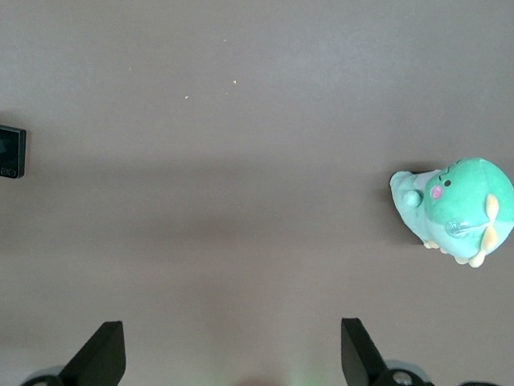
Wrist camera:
| fingertip distance (the plush toy) (centimeters) | 36.6 |
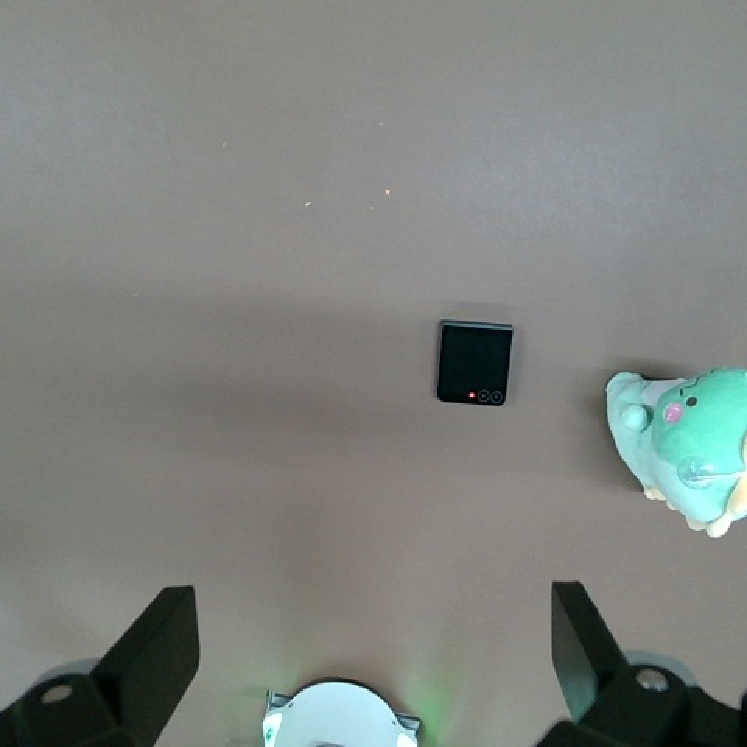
| fingertip distance (the plush toy) (centimeters) | 36.7 |
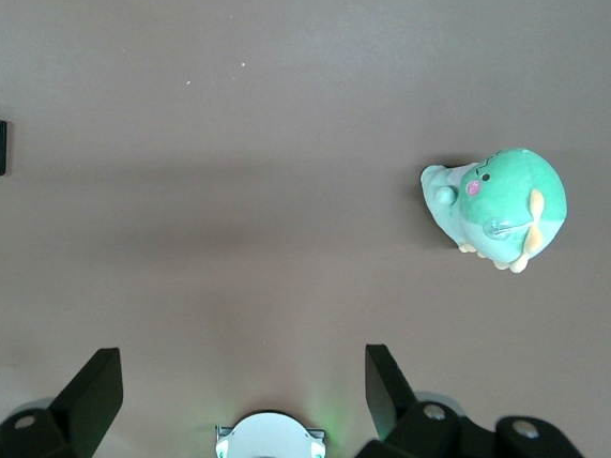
| fingertip distance (the plush toy) (centimeters) | 36.2 |
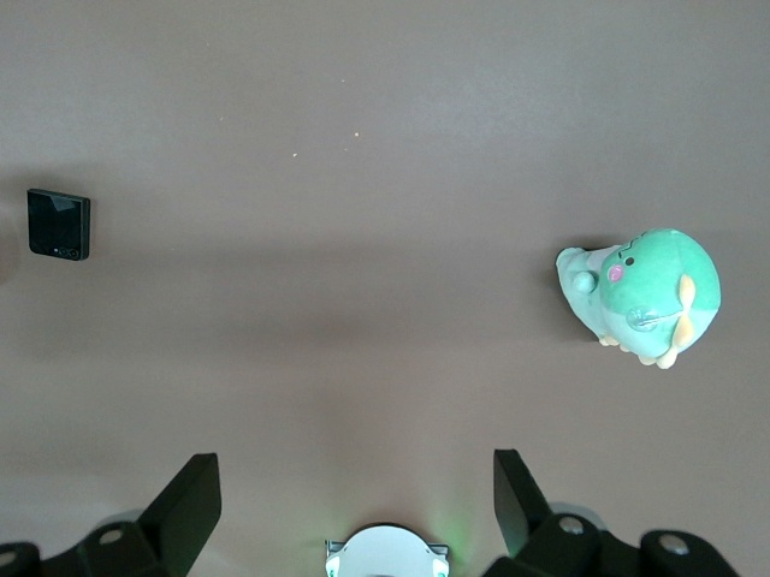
| fingertip distance (the plush toy) (centimeters) | 36.2 |
